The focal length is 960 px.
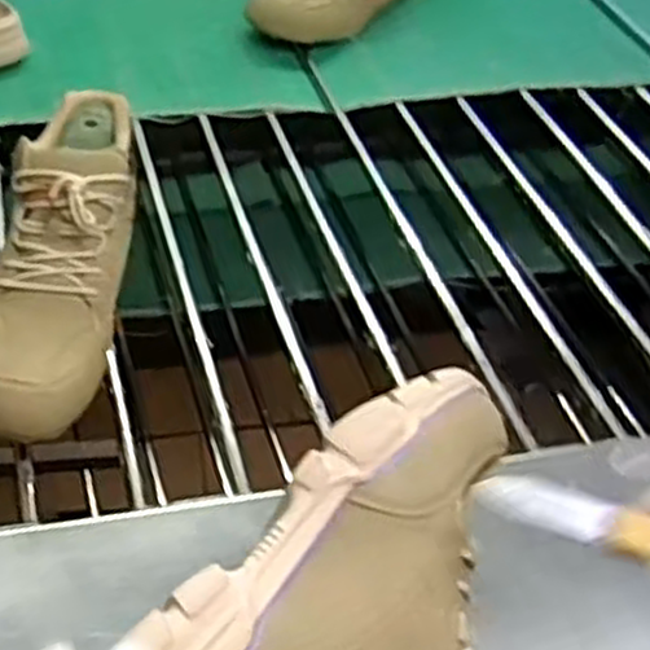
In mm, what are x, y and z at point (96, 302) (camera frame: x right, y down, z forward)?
(-158, -15, 648)

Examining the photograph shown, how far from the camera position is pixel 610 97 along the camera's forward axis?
1083mm

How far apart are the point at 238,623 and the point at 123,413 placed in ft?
0.83

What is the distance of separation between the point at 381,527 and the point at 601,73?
78.6cm

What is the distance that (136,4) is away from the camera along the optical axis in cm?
104.2

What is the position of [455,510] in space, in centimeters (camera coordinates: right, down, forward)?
(6.1, 9.1, 50.2)

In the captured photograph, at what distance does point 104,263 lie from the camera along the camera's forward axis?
2.152 feet

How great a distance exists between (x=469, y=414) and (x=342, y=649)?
15.1 cm

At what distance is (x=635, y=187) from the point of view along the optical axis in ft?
3.31

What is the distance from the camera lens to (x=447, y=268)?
4.507ft

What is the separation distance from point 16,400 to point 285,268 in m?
0.73

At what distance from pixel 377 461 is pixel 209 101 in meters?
0.56

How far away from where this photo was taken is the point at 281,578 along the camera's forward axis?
45.9 centimetres

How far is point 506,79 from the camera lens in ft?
3.50

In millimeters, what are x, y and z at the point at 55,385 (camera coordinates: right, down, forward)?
(-172, 39, 595)

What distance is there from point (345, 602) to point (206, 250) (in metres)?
0.83

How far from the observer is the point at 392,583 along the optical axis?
46.8cm

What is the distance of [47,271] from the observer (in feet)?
2.09
